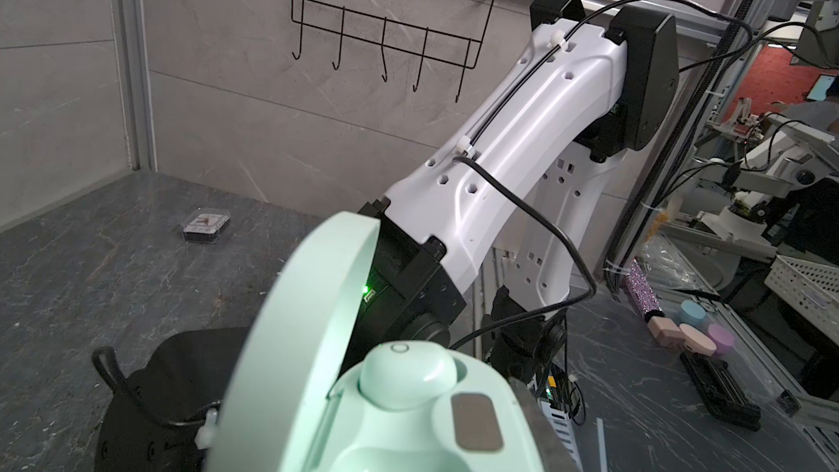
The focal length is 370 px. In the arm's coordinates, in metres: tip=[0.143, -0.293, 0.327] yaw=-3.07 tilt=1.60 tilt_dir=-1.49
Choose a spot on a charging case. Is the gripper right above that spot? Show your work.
Charging case: at (318, 448)
Going straight down, the gripper lands at: (422, 411)
Offset right in the image ~ -0.022 m
Offset up in the image ~ -0.023 m
Image right, in the arm's axes = (cos(yaw), sin(yaw)) = (cos(-3.07), sin(-3.07)) = (-0.997, -0.072)
Image up, in the arm's axes = (-sin(yaw), cos(yaw)) = (0.072, -0.997)
Move = offset right * image right + offset up * image up = -0.022 * (-0.997, -0.072) + (-0.023) * (0.072, -0.997) = (0.020, 0.025) m
Goal = tip + move = (0.143, -0.293) + (0.020, 0.025) = (0.163, -0.268) m
Distance to move = sqrt(0.020**2 + 0.025**2) = 0.032 m
Lined up (within 0.02 m)? 0.032 >= 0.02, so no
